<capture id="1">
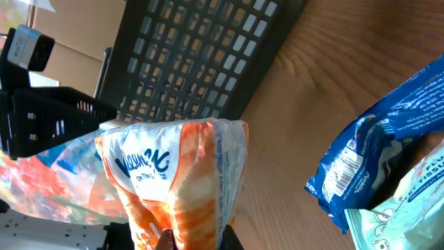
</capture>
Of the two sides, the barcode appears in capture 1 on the right.
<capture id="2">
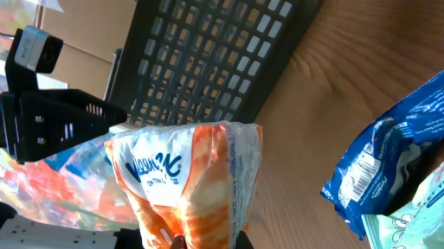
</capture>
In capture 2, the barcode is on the right.
